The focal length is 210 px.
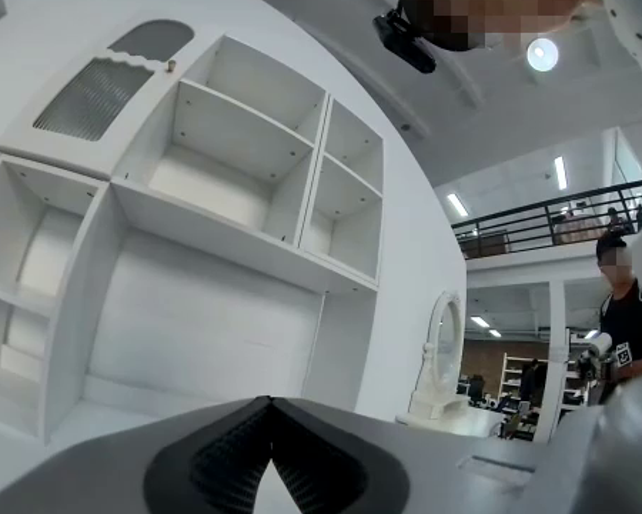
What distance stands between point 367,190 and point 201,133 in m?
0.54

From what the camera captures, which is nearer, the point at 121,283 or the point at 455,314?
the point at 121,283

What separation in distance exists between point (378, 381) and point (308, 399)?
17.70 inches

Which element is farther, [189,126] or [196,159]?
[196,159]

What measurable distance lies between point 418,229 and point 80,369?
171.9 centimetres

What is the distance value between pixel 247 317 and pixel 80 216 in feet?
1.88

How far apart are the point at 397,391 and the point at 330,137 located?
4.172 ft

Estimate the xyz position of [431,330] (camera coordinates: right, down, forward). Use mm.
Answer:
(741, 454, 1333)

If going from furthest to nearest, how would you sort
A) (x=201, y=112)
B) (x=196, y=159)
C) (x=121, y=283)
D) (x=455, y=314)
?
(x=455, y=314) → (x=196, y=159) → (x=201, y=112) → (x=121, y=283)

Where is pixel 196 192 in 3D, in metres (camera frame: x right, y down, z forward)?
(-0.368, -0.212, 0.581)

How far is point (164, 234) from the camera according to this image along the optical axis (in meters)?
0.48

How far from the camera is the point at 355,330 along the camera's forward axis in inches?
24.60

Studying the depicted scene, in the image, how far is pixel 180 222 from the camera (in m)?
0.40

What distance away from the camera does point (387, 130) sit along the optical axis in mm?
1493

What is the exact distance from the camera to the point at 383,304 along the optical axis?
102.9cm

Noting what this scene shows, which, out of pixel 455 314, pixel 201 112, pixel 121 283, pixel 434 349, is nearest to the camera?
pixel 121 283

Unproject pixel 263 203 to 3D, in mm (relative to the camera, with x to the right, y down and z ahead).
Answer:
(-192, -188, 718)

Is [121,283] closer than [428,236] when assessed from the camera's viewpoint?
Yes

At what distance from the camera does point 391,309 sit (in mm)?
1069

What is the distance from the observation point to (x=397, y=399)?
1027 mm

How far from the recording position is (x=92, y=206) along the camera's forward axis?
0.24 meters

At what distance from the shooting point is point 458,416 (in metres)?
1.09

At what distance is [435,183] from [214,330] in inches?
204.97
